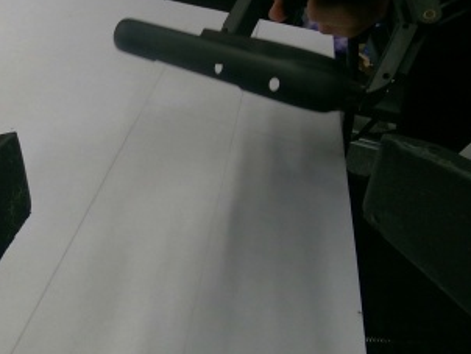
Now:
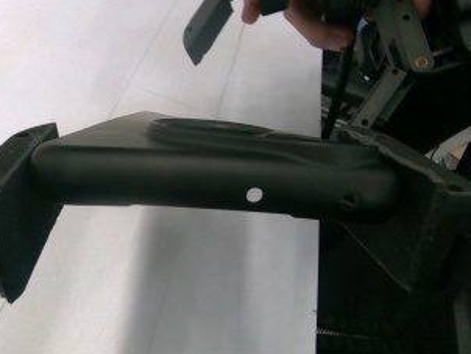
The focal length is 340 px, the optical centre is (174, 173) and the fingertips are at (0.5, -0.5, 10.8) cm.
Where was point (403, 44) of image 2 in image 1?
[412, 0]
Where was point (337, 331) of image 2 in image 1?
[387, 338]
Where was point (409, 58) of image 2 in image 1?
[418, 12]
